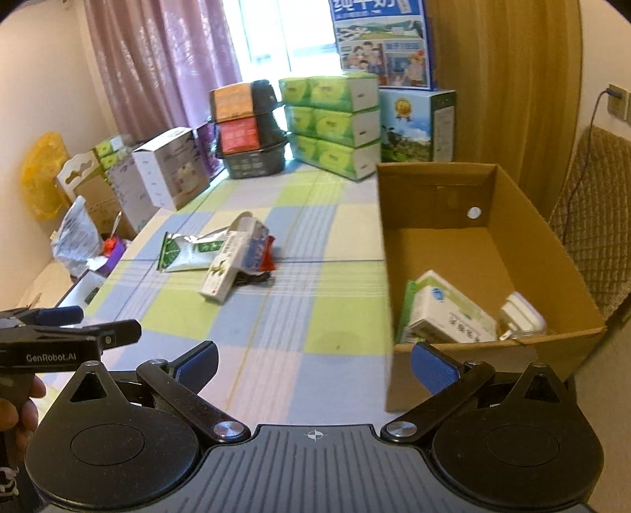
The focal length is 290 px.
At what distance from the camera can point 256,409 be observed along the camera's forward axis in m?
0.311

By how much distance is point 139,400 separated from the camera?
0.073 m

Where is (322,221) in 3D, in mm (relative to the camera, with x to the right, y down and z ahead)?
(15, -100, 566)

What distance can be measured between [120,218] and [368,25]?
1242 mm

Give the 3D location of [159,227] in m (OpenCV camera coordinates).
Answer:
(-0.390, -0.115, 0.661)

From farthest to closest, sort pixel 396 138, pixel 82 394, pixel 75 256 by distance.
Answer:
1. pixel 75 256
2. pixel 396 138
3. pixel 82 394

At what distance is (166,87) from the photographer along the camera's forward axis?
1.317 m

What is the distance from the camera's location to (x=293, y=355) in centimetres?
36.0

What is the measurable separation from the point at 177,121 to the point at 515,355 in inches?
74.64

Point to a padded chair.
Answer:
(596, 221)

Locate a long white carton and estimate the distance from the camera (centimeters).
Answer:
(223,272), 44.9 centimeters

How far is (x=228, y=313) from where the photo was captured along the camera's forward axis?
0.429 metres

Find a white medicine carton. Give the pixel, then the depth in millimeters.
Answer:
(450,312), 288 millimeters

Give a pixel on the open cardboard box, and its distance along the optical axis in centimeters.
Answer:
(489,253), 43.3 centimeters

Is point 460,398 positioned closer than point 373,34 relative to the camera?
Yes

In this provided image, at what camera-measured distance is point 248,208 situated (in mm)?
650

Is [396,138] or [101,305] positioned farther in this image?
[396,138]

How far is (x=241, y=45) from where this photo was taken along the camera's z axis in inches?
48.57

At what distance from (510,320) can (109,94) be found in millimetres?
2312

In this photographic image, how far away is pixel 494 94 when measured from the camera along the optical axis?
58.0cm

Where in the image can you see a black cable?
[252,281]

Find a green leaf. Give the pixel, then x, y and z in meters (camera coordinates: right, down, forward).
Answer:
(180,253), at (-0.251, -0.037, 0.511)

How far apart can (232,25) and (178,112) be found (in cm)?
62.0
